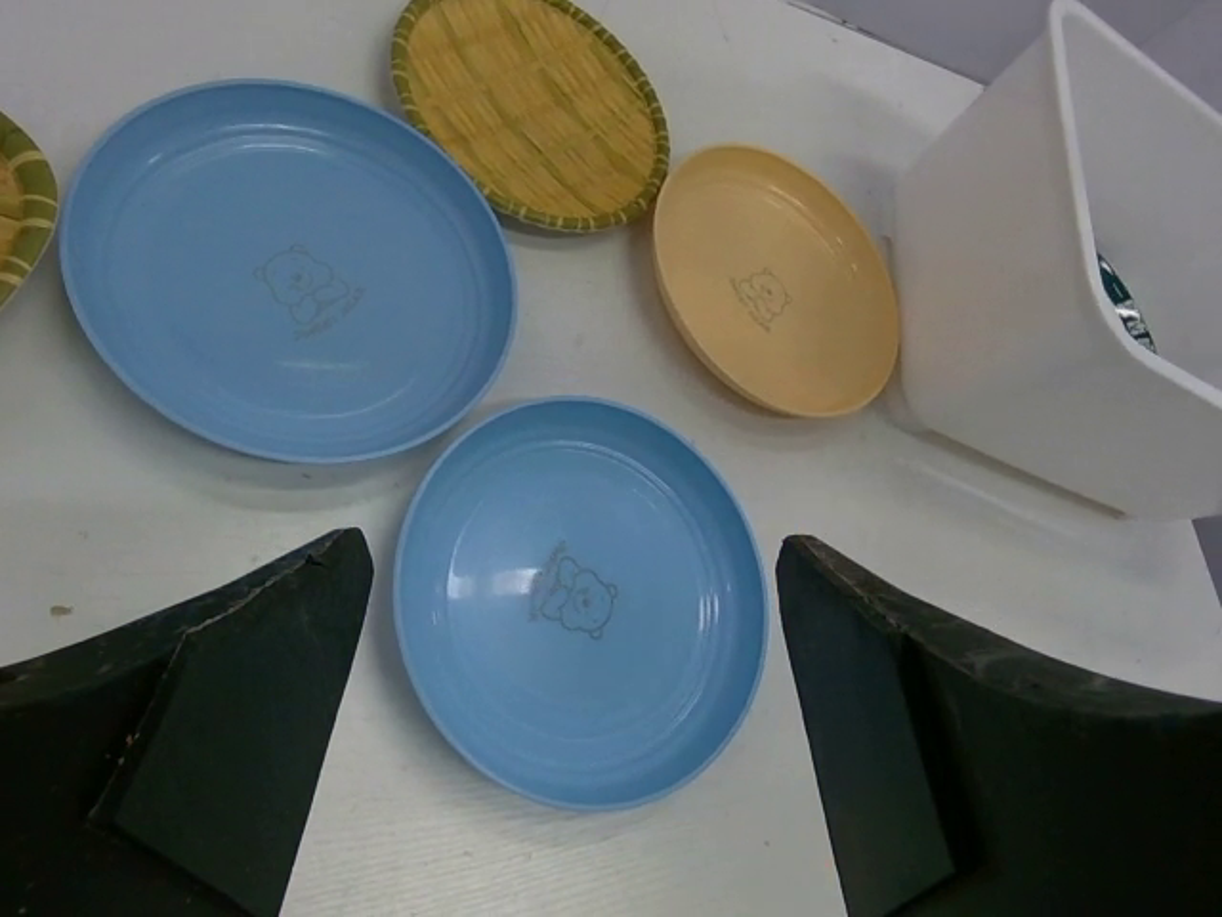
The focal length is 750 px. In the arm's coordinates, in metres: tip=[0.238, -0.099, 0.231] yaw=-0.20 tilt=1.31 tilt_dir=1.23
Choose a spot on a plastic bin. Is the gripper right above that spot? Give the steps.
Plastic bin: pixel (1003, 291)
Going straight down, the gripper lands at: (358, 669)
Gap right in the image ≈ 0.321 m
Gap up in the image ≈ 0.222 m
Image right, in the arm's axes = (cos(yaw), sin(yaw)) = (cos(-0.20), sin(-0.20)) = (0.980, -0.199)
Image up, in the arm's axes = (-sin(yaw), cos(yaw)) = (0.199, 0.980)
Move = gap right × image right + gap up × image up = 0.321 × (0.980, -0.199) + 0.222 × (0.199, 0.980) = (0.359, 0.154) m
Target = tip + move = (0.238, -0.099) + (0.359, 0.154) = (0.597, 0.055) m
Distance to move = √(0.359² + 0.154²) = 0.391 m
Lined up (within 0.02 m)? 0.391 ≥ 0.02, so no
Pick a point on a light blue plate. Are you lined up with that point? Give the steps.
Light blue plate: pixel (291, 276)
Going straight down, the gripper lands at: (358, 669)
Gap right in the image ≈ -0.056 m
Gap up in the image ≈ 0.180 m
Image right, in the arm's axes = (cos(yaw), sin(yaw)) = (cos(-0.20), sin(-0.20)) = (0.980, -0.199)
Image up, in the arm's axes = (-sin(yaw), cos(yaw)) = (0.199, 0.980)
Move = gap right × image right + gap up × image up = -0.056 × (0.980, -0.199) + 0.180 × (0.199, 0.980) = (-0.019, 0.188) m
Target = tip + move = (0.238, -0.099) + (-0.019, 0.188) = (0.219, 0.089) m
Distance to move = √((-0.019)² + 0.188²) = 0.189 m
Lined up (within 0.02 m)? 0.189 ≥ 0.02, so no
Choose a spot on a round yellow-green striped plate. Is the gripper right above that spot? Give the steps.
Round yellow-green striped plate: pixel (524, 86)
Going straight down, the gripper lands at: (358, 669)
Gap right in the image ≈ 0.053 m
Gap up in the image ≈ 0.351 m
Image right, in the arm's axes = (cos(yaw), sin(yaw)) = (cos(-0.20), sin(-0.20)) = (0.980, -0.199)
Image up, in the arm's axes = (-sin(yaw), cos(yaw)) = (0.199, 0.980)
Move = gap right × image right + gap up × image up = 0.053 × (0.980, -0.199) + 0.351 × (0.199, 0.980) = (0.122, 0.333) m
Target = tip + move = (0.238, -0.099) + (0.122, 0.333) = (0.360, 0.234) m
Distance to move = √(0.122² + 0.333²) = 0.355 m
Lined up (within 0.02 m)? 0.355 ≥ 0.02, so no
